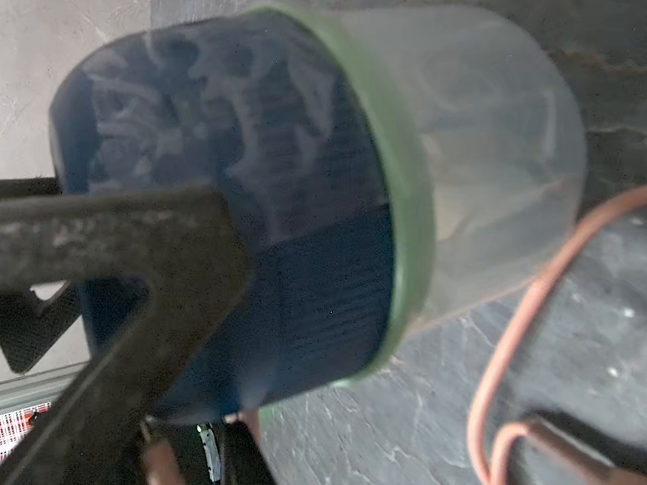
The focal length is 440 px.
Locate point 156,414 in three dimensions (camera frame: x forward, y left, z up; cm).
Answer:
(7.3, 2.9, -2.8)

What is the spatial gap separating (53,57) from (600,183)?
0.482 metres

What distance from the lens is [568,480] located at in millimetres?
147

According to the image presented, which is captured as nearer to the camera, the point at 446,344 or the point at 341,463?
the point at 446,344

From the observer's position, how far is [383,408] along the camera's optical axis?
7.92 inches

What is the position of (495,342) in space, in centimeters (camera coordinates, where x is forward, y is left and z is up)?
(15.4, -4.7, -2.6)

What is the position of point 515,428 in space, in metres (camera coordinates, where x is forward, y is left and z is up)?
(0.154, -0.051, -0.048)

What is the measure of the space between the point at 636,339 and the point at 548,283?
0.062ft

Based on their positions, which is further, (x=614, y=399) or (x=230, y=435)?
(x=614, y=399)

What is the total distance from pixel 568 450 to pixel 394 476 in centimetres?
7.9

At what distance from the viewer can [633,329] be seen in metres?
0.126

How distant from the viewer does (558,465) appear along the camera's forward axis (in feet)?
0.484

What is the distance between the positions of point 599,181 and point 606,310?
0.028 metres

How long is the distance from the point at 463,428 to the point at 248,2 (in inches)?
8.05

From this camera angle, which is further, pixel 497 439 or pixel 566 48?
pixel 497 439

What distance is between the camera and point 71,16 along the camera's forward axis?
0.394m

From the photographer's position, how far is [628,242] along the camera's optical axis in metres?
0.123

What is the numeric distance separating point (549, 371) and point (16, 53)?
495 mm

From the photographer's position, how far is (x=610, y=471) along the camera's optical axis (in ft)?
0.450

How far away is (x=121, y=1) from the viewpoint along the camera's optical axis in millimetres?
416

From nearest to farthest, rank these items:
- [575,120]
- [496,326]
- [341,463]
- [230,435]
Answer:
1. [230,435]
2. [575,120]
3. [496,326]
4. [341,463]

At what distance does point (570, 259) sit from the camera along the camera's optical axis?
13.2 cm

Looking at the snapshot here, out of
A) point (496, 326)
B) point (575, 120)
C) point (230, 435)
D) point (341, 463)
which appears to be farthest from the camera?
point (341, 463)
